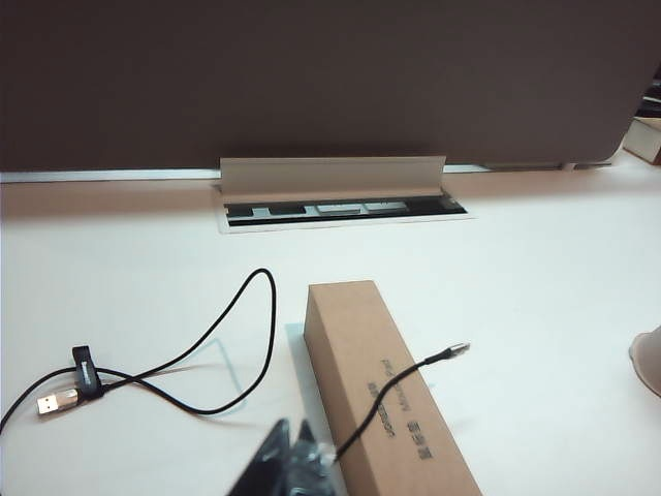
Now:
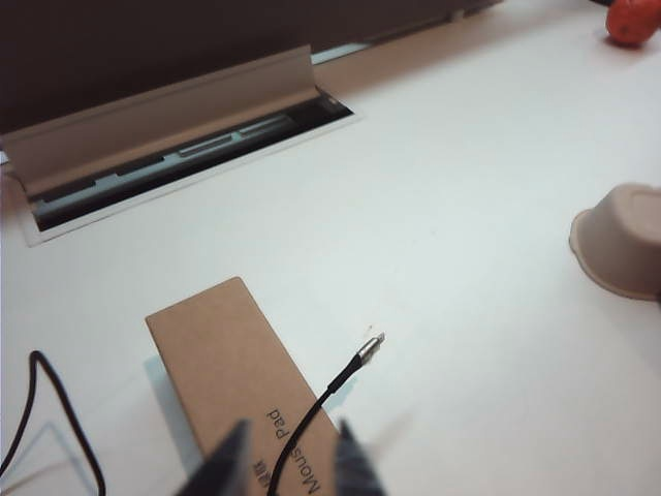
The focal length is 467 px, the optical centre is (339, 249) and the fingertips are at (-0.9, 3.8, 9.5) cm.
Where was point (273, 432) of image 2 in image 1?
[383, 371]
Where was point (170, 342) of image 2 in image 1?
[323, 302]
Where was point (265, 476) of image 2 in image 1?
[375, 392]
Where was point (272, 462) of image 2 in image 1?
[380, 386]
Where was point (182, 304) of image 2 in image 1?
[334, 284]
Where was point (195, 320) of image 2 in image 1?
[341, 296]
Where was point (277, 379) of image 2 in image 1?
[390, 344]
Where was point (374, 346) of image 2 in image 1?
[461, 349]
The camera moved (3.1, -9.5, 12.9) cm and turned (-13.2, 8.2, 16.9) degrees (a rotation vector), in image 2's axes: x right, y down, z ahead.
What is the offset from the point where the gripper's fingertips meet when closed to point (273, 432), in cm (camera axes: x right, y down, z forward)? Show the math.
Same point in image 1: (383, 371)
Lens distortion: small
Corrected for the turn = (383, 371) rotated by (13.2, -8.2, -16.9) degrees = (333, 254)
Parallax in y = 254 − 432 = -178 px
Pixels from centre = 254 − 249 = 5 px
Depth = (focal length × move down − pixels from centre × move ahead) ÷ parallax = (467 × (-9.5) − 5 × 12.9) ÷ (-178) = (-4436.5 − 64.5) ÷ (-178) = -4501 ÷ (-178) = 25.3 cm
Right of the camera = (x − centre x) × depth ÷ focal length = (273 − 339) × 25.3 ÷ 467 = -3.6 cm
Down from the camera = (y − centre y) × depth ÷ focal length = (432 − 249) × 25.3 ÷ 467 = 9.9 cm
From the fingertips = (right, down, depth) − fingertips = (-3.6, 9.9, 25.3) − (-0.9, 3.8, 9.5) = (-2.7, 6.1, 15.8) cm
Between the fingers? no
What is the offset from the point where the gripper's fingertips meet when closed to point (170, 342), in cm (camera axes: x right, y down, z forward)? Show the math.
Same point in image 1: (323, 302)
Lens distortion: small
Corrected for the turn = (323, 302) rotated by (13.2, -8.2, -16.9) degrees = (256, 208)
Parallax in y = 208 − 342 = -134 px
Pixels from centre = 208 − 249 = -41 px
Depth = (focal length × move down − pixels from centre × move ahead) ÷ parallax = (467 × (-9.5) − (-41) × 12.9) ÷ (-134) = (-4436.5 − (-528.9)) ÷ (-134) = -3907.6 ÷ (-134) = 29.2 cm
Right of the camera = (x − centre x) × depth ÷ focal length = (170 − 339) × 29.2 ÷ 467 = -10.6 cm
Down from the camera = (y − centre y) × depth ÷ focal length = (342 − 249) × 29.2 ÷ 467 = 5.8 cm
From the fingertips = (right, down, depth) − fingertips = (-10.6, 5.8, 29.2) − (-0.9, 3.8, 9.5) = (-9.7, 2.0, 19.7) cm
Between the fingers? no
